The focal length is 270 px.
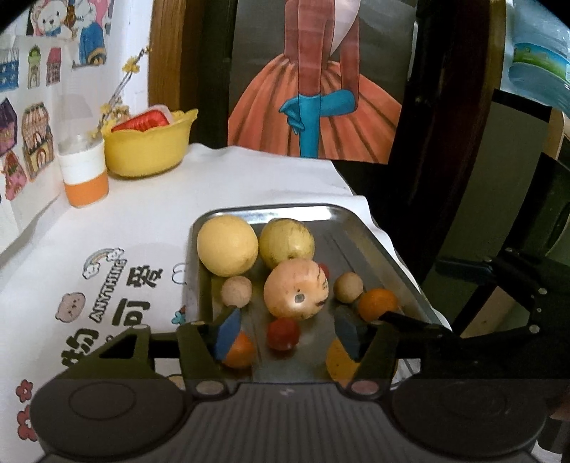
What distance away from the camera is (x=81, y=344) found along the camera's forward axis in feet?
0.510

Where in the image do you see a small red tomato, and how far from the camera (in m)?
[284, 333], 0.179 m

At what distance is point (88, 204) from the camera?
32.2cm

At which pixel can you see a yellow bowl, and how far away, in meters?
(150,151), 0.372 meters

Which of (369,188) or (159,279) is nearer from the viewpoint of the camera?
(159,279)

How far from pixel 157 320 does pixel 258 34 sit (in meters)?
0.779

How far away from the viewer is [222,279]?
23.8 centimetres

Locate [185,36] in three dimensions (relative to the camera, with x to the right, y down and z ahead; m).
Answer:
(-0.231, -0.479, 0.424)

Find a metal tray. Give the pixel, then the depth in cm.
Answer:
(360,228), 31.1 cm

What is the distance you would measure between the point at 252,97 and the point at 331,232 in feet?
1.959

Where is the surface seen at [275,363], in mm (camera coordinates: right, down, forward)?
(-8, 83, 176)

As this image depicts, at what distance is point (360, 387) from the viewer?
5.8 centimetres

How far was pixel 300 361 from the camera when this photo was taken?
180mm

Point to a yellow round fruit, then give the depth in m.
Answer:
(227, 245), 0.219 m

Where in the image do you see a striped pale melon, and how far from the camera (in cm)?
(296, 289), 19.0 cm

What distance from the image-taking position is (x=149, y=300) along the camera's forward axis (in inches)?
8.18

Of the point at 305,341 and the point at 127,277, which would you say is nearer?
the point at 305,341

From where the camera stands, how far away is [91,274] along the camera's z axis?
21.9cm

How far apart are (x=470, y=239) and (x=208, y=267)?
0.773 meters

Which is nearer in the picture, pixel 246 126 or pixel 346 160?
pixel 246 126

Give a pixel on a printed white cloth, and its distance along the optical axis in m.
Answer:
(118, 249), 0.257 m

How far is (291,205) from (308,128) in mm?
562

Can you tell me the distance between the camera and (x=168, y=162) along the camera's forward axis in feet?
1.375
